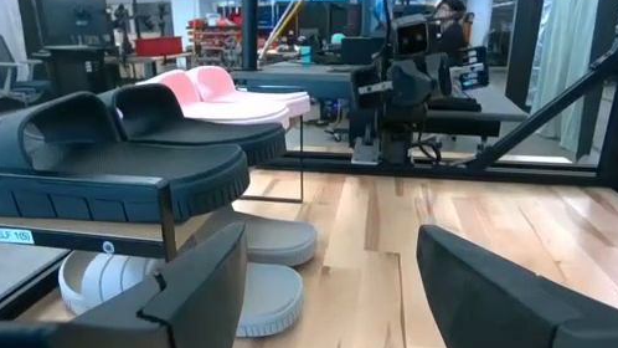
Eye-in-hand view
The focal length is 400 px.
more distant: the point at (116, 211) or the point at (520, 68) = the point at (520, 68)
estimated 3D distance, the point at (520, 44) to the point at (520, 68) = 20.5cm
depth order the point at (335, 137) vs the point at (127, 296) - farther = the point at (335, 137)
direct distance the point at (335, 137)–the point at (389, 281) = 42.0cm
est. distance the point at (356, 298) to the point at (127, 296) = 31.3cm
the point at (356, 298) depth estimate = 35.7cm
